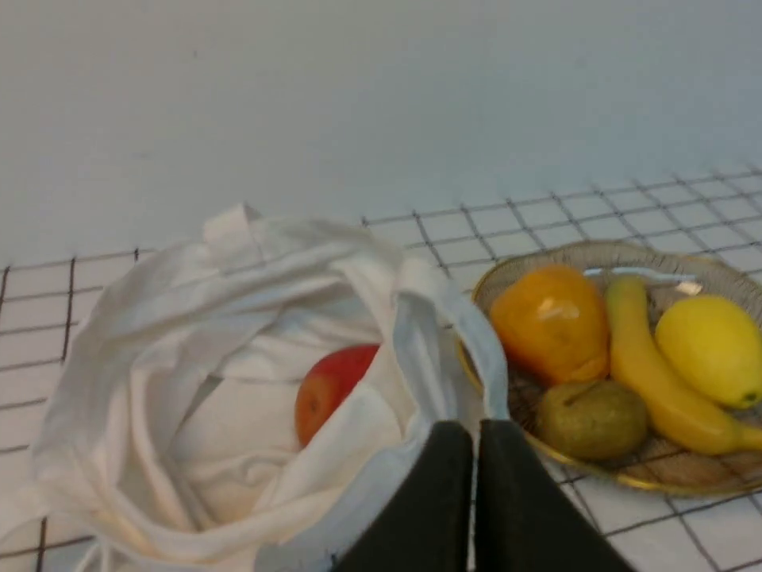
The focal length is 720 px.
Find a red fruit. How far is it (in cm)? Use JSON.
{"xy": [335, 387], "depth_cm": 37.8}
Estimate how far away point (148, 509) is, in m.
0.348
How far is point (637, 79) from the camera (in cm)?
64.7
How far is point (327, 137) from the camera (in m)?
0.580
